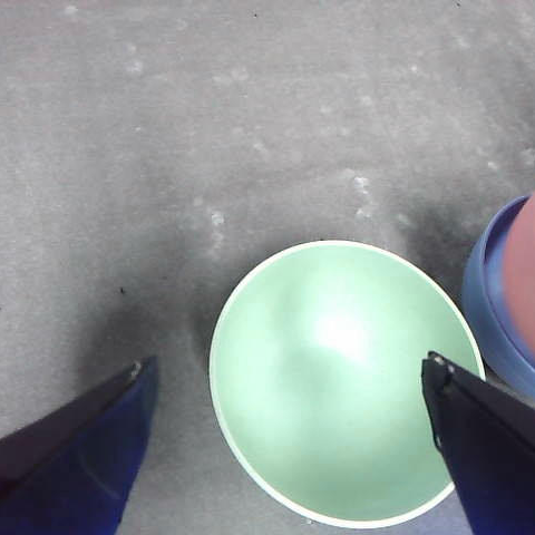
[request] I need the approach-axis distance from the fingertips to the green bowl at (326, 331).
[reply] About 18.7 centimeters.
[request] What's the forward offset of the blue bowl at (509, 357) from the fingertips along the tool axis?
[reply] About 13.7 centimeters.
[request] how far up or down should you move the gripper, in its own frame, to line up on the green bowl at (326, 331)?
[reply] Down by 8.6 centimeters.
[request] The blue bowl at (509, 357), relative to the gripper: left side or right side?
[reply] Right.
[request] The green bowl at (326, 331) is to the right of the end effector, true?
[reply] Yes.
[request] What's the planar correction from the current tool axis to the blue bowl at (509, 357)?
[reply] Right by 12.3 centimeters and down by 7.6 centimeters.
